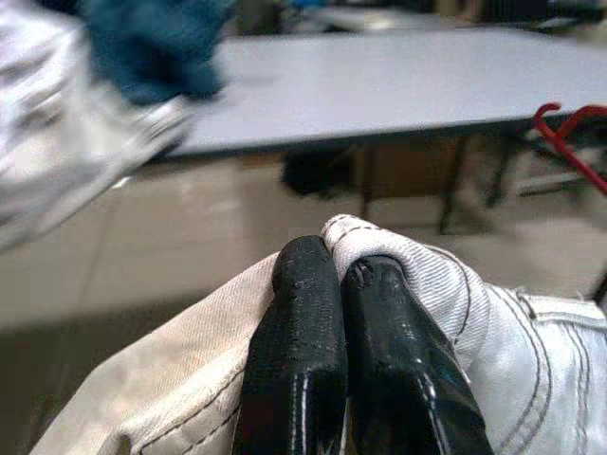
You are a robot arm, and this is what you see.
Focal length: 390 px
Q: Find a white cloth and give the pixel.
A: 417,275
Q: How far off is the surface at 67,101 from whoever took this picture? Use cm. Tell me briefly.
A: About 39.4 cm.
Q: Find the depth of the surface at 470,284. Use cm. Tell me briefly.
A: 10.2 cm or so.
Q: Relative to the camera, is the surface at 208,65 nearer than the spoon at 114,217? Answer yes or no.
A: I don't see any spoon in this image.
